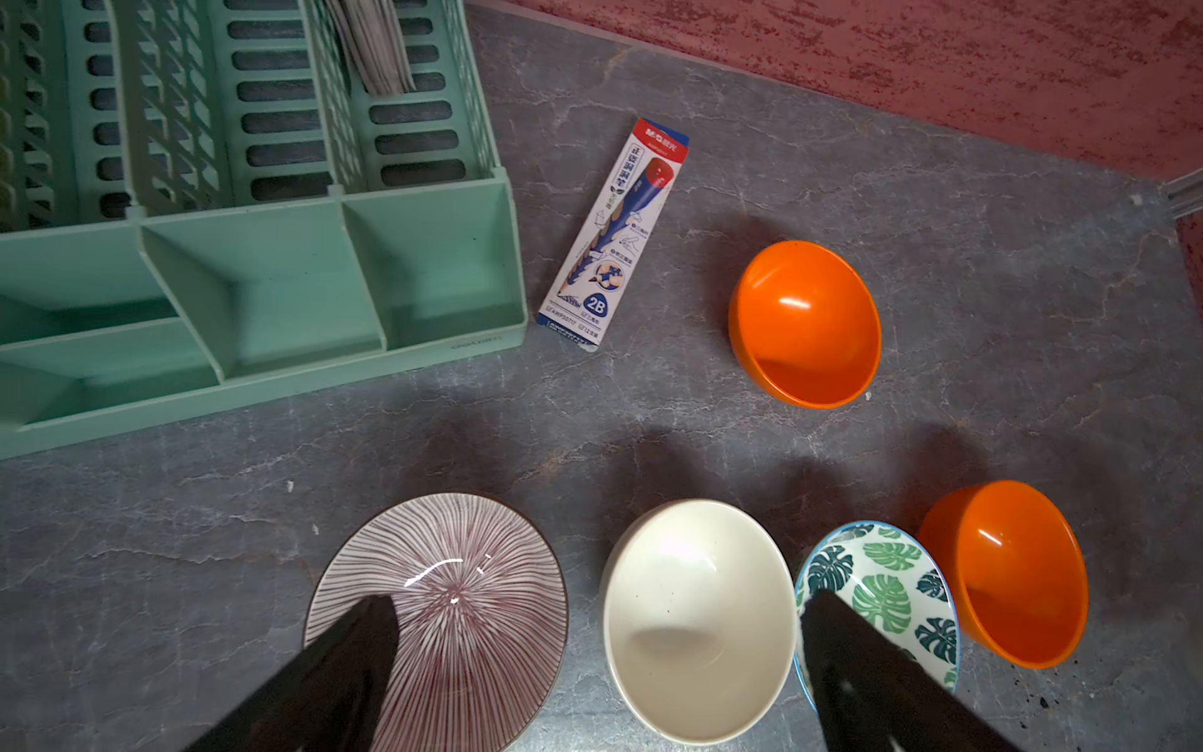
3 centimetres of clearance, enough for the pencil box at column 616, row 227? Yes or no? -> no
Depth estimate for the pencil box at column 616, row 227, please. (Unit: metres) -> about 0.316 metres
